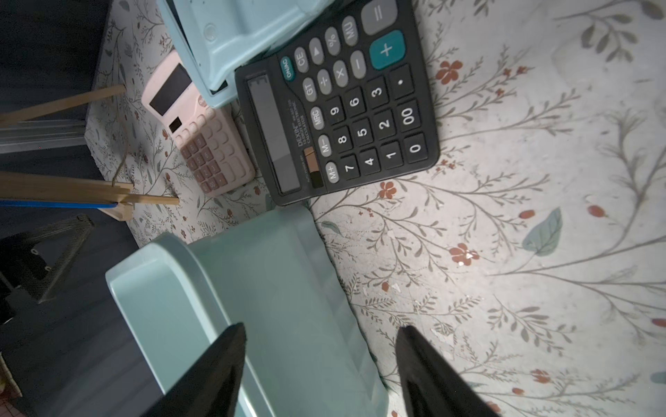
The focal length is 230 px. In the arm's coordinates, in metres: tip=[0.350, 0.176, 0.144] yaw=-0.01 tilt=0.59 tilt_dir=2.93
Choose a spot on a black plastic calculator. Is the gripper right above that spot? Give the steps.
Black plastic calculator: pixel (339, 105)
Where the gripper would land: (410, 219)
Gap right in the image: about -0.059 m
Gap up in the image: about 0.084 m
Image right, in the arm's axes = (cos(yaw), sin(yaw)) = (cos(-0.01), sin(-0.01)) = (1.000, -0.010)
Image up, in the arm's axes = (-sin(yaw), cos(yaw)) = (0.010, 1.000)
Move = gap right * image right + gap up * image up = -0.059 * (1.000, -0.010) + 0.084 * (0.010, 1.000) = (-0.058, 0.085) m
New position = tip + move = (0.350, 0.176) + (-0.058, 0.085) = (0.292, 0.261) m
Distance to move = sqrt((-0.058)^2 + 0.085^2) = 0.103 m
Lined up (within 0.02 m)? 0.103 >= 0.02, so no
